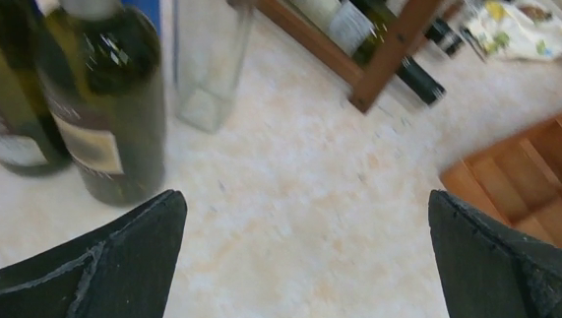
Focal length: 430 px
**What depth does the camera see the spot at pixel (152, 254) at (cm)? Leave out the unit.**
12.1

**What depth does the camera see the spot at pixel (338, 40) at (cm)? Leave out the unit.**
51.2

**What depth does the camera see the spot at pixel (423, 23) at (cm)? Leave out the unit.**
38.1

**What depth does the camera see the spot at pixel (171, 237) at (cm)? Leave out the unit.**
13.8

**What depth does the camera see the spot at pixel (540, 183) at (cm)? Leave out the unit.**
47.7

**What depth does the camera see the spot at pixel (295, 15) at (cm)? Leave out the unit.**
53.6

